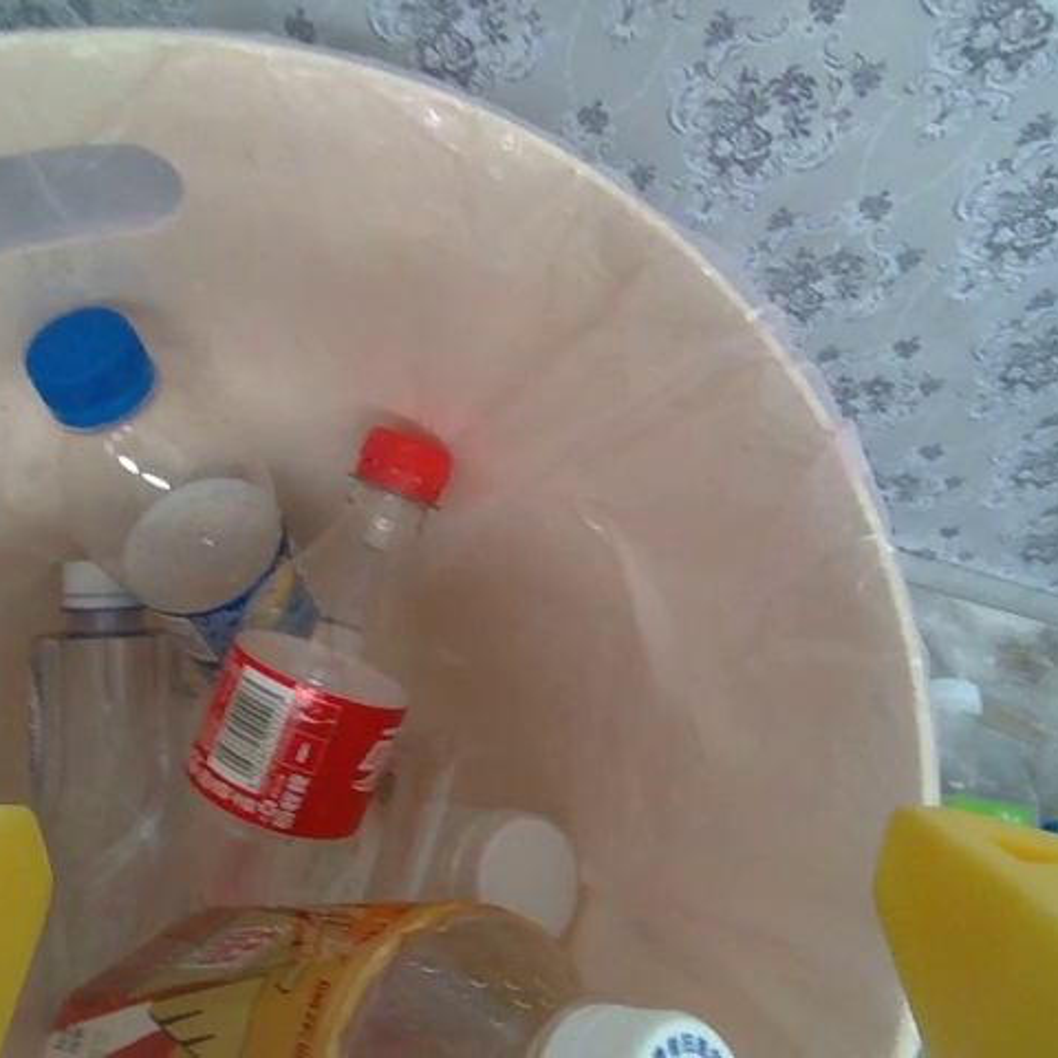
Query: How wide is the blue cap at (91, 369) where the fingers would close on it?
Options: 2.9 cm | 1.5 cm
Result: 2.9 cm
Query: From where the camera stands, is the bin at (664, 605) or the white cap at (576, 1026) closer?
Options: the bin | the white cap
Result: the white cap
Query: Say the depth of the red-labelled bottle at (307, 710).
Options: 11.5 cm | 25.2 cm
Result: 25.2 cm
